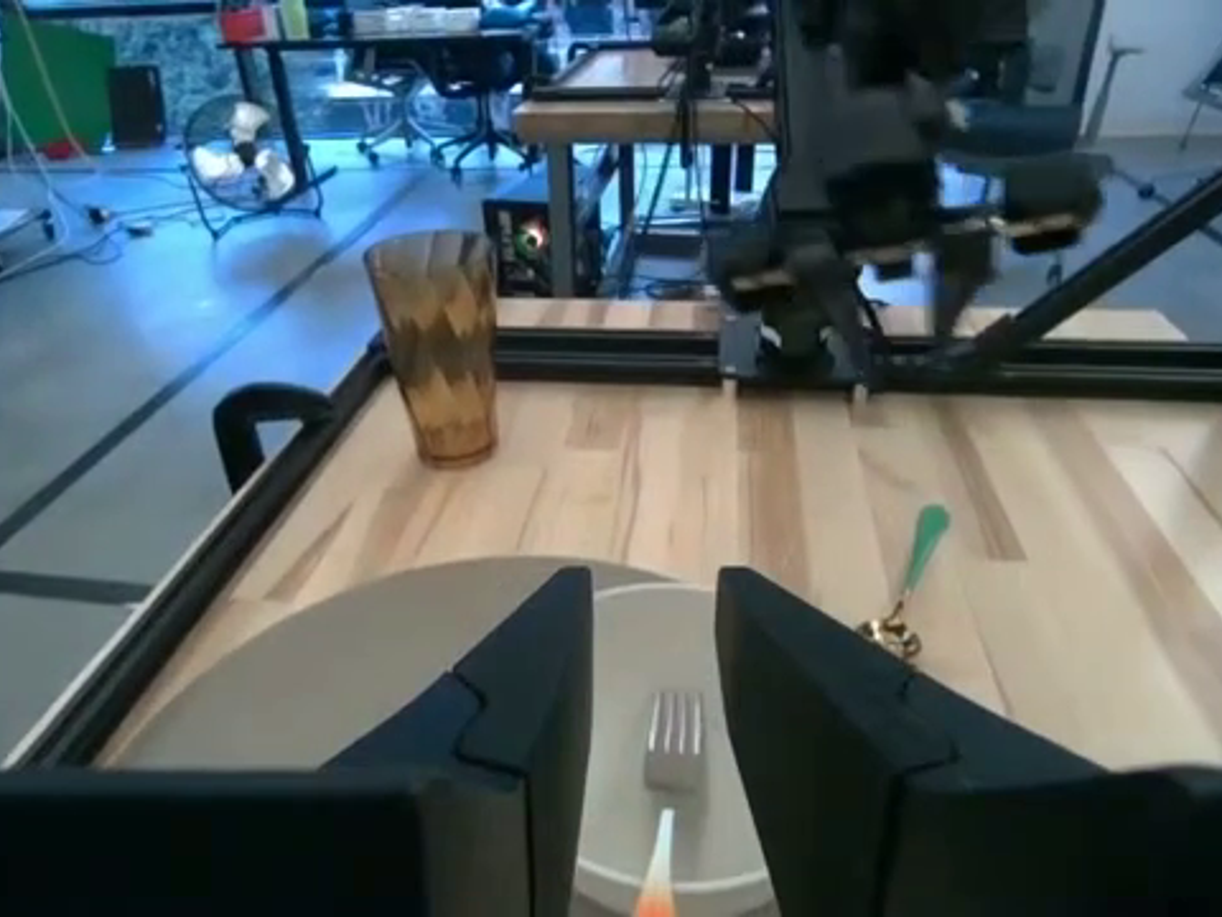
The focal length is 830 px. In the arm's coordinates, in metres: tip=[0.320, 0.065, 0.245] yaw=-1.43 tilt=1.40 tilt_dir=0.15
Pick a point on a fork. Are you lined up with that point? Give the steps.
Fork: at (673, 742)
Where the gripper would land if lowered straight down: below the picture
Offset right in the picture: about 0.009 m
Offset up in the picture: about 0.189 m
Picture right, in the arm's axes = (cos(yaw), sin(yaw)) = (cos(-1.43), sin(-1.43)) = (0.140, -0.990)
Picture up, in the arm's axes = (-sin(yaw), cos(yaw)) = (0.990, 0.140)
Move = offset right * picture right + offset up * picture up = 0.009 * (0.140, -0.990) + 0.189 * (0.990, 0.140) = (0.188, 0.018) m
Target = tip + move = (0.320, 0.065) + (0.188, 0.018) = (0.508, 0.083) m
Distance to move = sqrt(0.188^2 + 0.018^2) = 0.189 m
Lined up (within 0.02 m)? 0.189 >= 0.02, so no
